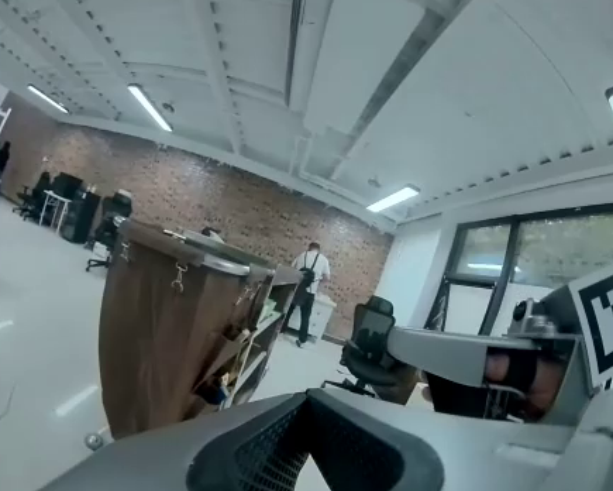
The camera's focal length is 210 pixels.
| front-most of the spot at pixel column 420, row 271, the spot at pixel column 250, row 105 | spot at pixel column 250, row 105 |
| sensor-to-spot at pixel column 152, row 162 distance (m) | 3.55 |
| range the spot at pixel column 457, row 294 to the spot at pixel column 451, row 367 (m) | 3.18 |
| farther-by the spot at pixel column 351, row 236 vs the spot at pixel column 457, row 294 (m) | 1.42 |
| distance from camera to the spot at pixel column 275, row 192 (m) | 3.84 |
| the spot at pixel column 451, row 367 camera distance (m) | 0.11 |
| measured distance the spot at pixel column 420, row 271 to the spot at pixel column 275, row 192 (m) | 2.80 |
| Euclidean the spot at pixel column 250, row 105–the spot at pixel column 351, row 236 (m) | 2.70 |
